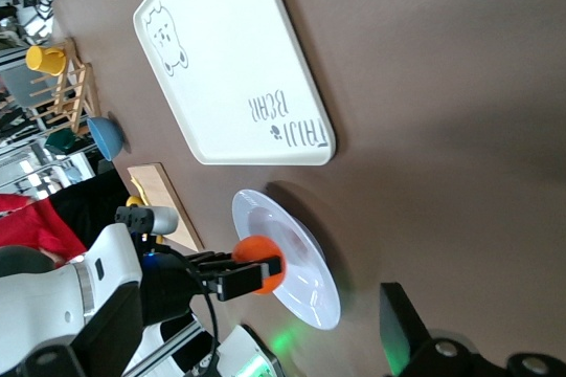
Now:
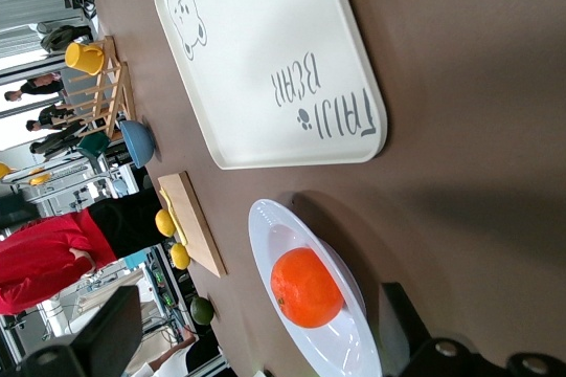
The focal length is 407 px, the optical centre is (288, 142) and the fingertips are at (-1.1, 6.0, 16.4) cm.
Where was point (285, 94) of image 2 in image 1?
[260, 114]
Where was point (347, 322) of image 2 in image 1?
[313, 271]
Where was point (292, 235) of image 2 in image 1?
[269, 214]
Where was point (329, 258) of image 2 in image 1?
[300, 229]
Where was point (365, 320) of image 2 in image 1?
[327, 269]
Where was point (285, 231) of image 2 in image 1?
[263, 212]
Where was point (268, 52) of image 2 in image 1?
[246, 84]
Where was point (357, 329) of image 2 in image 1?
[321, 275]
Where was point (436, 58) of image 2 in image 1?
[362, 105]
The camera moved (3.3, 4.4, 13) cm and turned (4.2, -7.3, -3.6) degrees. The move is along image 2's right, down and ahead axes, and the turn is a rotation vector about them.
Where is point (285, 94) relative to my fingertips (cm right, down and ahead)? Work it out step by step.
Match in image 1: (260, 114)
Lens distortion: small
Corrected for the turn = (260, 114) rotated by (-4.2, 7.3, 3.6) degrees = (313, 144)
Parallax in y = 144 - 94 = 50 px
Pixels from centre = 144 - 142 = 2 px
Depth = (focal length * move down - pixels from centre * move ahead) / parallax = (407 * 4.4 - 2 * 13) / 50 = (1790.8 - 26) / 50 = 1764.8 / 50 = 35.3 cm
Right of the camera = (x - centre x) * depth / focal length = (285 - 288) * 35.3 / 407 = -0.3 cm
Down from the camera = (y - centre y) * depth / focal length = (94 - 142) * 35.3 / 407 = -4.2 cm
Offset = (right, down, depth) - fingertips = (-0.3, -4.2, 35.3) - (-1.1, 6.0, 16.4) = (0.8, -10.2, 18.9) cm
Would the fingertips close on that exact spot? no
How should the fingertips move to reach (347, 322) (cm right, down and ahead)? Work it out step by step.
Match in image 1: (313, 271)
Lens distortion: small, but the shift is too small to rely on once the turn is undone
Estimated depth ≈ 39.1 cm
Right of the camera ≈ 5.8 cm
Down from the camera ≈ 17.4 cm
Offset = (right, down, depth) - fingertips = (5.8, 17.4, 39.1) - (-1.1, 6.0, 16.4) = (6.9, 11.4, 22.7) cm
Would the fingertips close on that exact spot? no
